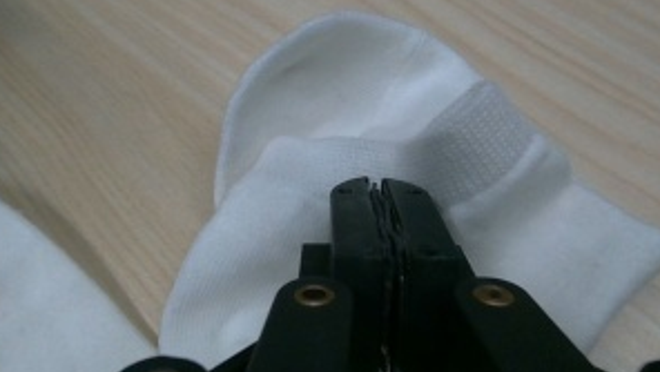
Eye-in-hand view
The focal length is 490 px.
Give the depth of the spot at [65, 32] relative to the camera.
The camera is separated from the spot at [65, 32] by 15.1 cm.
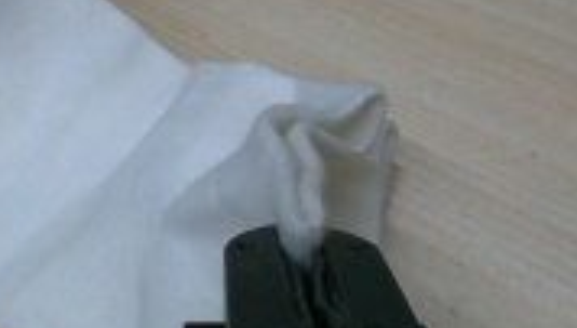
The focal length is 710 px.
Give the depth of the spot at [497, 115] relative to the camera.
The camera is separated from the spot at [497, 115] by 16.8 cm.
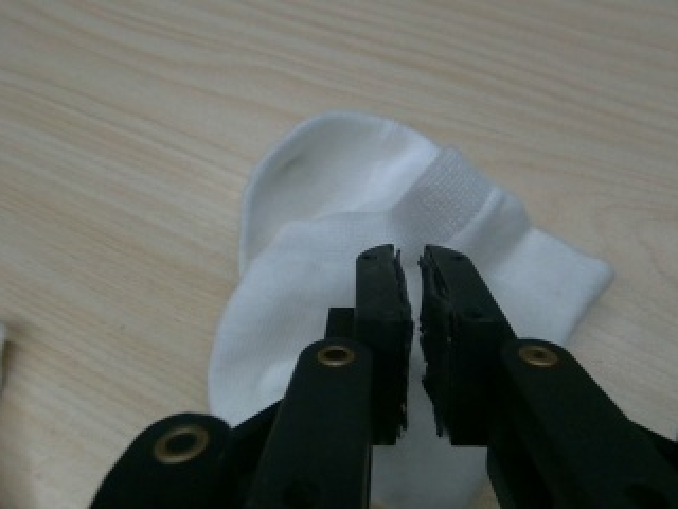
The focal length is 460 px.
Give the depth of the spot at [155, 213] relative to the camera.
The camera is separated from the spot at [155, 213] by 15.6 cm.
